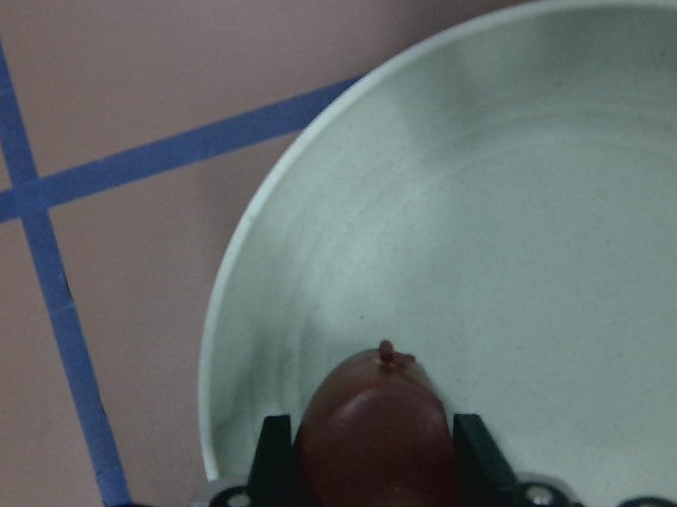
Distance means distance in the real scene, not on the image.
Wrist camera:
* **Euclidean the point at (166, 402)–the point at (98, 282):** 4 cm
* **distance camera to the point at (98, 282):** 17 cm
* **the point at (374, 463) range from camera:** 13 cm
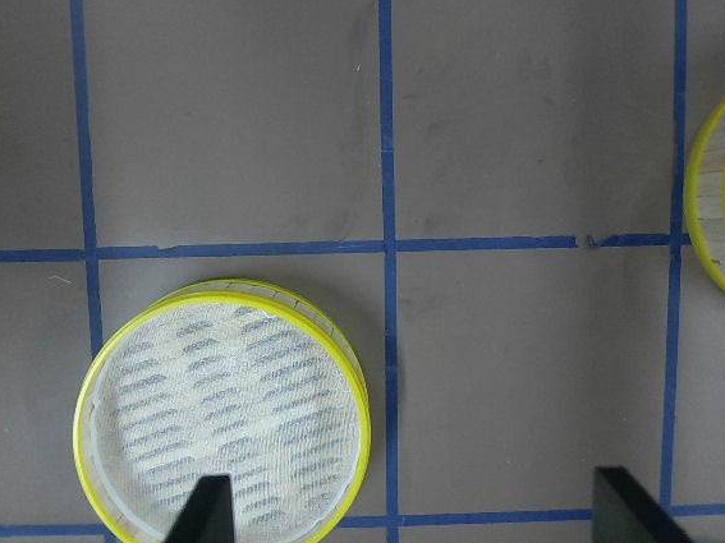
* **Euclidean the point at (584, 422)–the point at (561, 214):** 18 cm
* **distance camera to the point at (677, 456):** 51 cm
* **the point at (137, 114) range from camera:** 47 cm
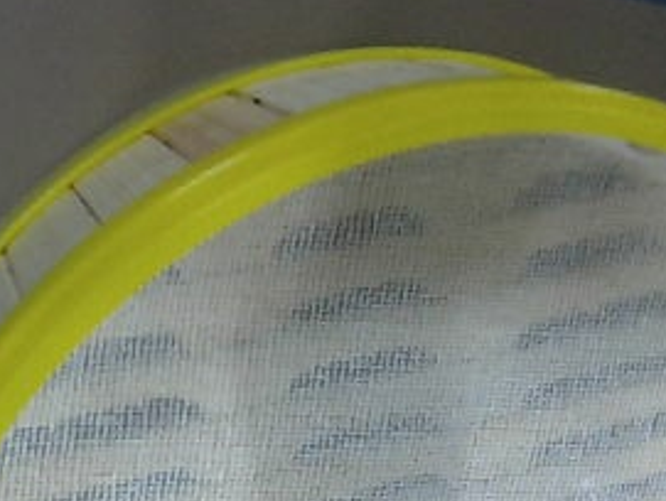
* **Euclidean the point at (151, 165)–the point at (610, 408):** 11 cm
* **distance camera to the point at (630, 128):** 20 cm
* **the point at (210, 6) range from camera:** 23 cm
